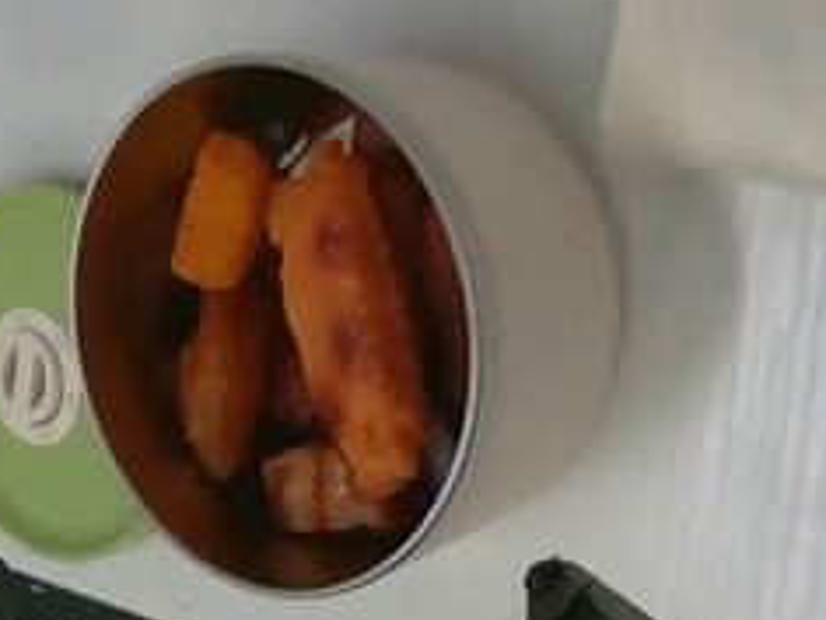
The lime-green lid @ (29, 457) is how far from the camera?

43.0 cm.

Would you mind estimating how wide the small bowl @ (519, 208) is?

Maybe 12.6 cm.

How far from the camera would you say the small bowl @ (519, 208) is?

Approximately 27.0 cm.

